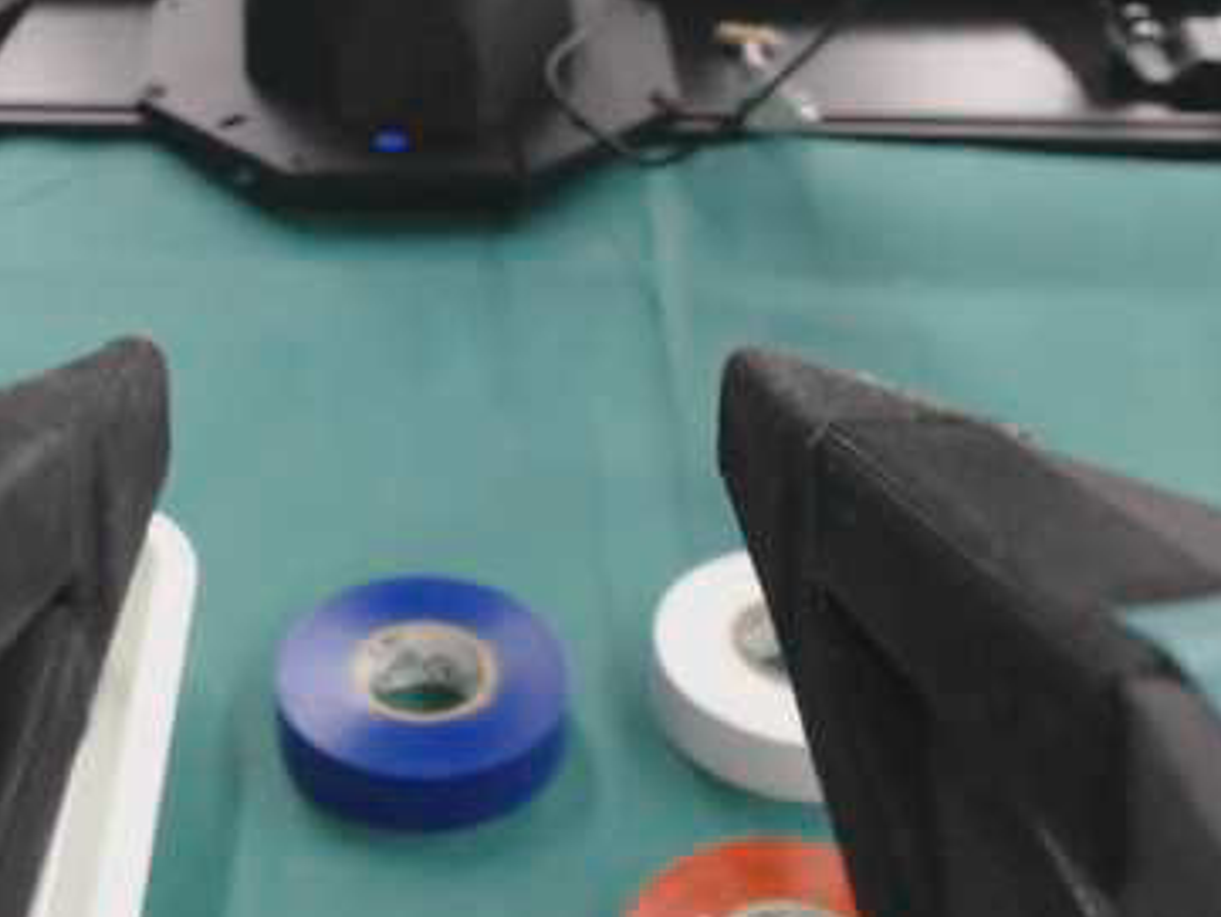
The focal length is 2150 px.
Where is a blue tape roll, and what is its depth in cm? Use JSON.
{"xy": [417, 685], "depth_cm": 54.7}
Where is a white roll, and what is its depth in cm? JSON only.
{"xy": [728, 705], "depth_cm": 52.8}
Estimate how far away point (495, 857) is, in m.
0.514
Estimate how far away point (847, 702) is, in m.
0.138
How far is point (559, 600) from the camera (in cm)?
59.6
